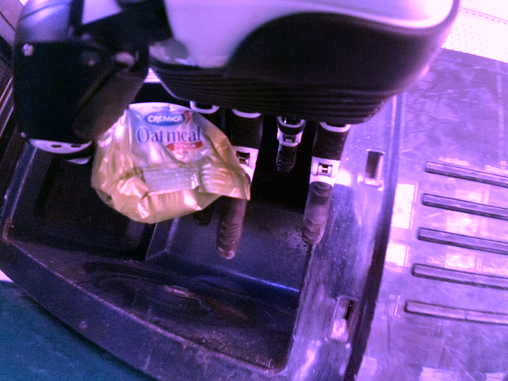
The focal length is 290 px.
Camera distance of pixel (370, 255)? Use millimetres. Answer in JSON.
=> {"result_mm": 154}
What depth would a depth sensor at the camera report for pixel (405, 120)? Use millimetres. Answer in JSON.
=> {"result_mm": 149}
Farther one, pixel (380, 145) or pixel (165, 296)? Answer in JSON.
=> {"result": "pixel (165, 296)"}
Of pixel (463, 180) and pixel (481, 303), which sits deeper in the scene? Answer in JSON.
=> {"result": "pixel (463, 180)"}
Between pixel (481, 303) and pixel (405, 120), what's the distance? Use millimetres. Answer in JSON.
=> {"result_mm": 104}
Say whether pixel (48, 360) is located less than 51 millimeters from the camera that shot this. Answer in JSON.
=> {"result": false}
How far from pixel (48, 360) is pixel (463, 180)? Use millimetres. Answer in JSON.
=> {"result_mm": 265}
